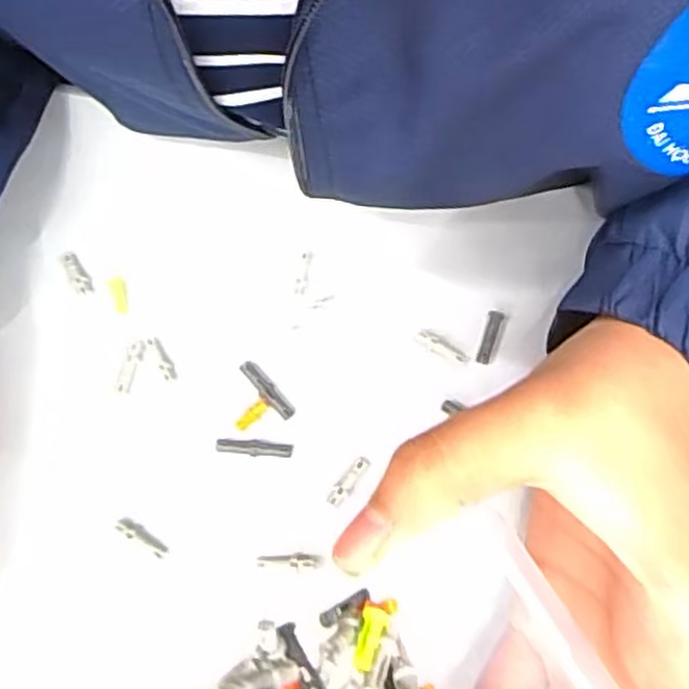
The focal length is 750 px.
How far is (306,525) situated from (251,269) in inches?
3.62

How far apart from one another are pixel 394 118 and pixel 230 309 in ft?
0.35

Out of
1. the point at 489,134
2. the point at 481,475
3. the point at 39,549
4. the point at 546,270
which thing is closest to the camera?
the point at 481,475

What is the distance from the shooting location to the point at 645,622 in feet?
0.54

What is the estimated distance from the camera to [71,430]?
25.6cm

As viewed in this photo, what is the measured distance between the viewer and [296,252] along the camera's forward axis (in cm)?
27.4

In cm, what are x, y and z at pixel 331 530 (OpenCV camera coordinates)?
(-0.4, 5.9, 24.1)

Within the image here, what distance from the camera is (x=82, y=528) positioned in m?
0.24

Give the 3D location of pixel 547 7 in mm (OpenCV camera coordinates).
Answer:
(41, -67, 148)

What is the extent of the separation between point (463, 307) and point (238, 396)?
0.09 m

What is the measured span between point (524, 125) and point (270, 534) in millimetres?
145

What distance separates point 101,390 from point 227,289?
55 millimetres

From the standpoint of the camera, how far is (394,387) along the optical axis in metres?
0.26

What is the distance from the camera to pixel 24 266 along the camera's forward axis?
272 millimetres

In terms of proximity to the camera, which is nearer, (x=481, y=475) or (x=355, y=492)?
(x=481, y=475)

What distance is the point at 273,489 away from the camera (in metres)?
0.25

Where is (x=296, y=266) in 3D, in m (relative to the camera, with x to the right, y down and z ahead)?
(-0.018, -0.028, 0.272)

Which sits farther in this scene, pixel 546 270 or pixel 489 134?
pixel 546 270

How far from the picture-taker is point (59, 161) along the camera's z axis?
11.35 inches

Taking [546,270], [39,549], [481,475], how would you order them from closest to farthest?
1. [481,475]
2. [39,549]
3. [546,270]

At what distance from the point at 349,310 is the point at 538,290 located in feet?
0.23

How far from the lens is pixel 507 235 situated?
0.28m

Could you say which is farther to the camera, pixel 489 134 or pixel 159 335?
pixel 159 335
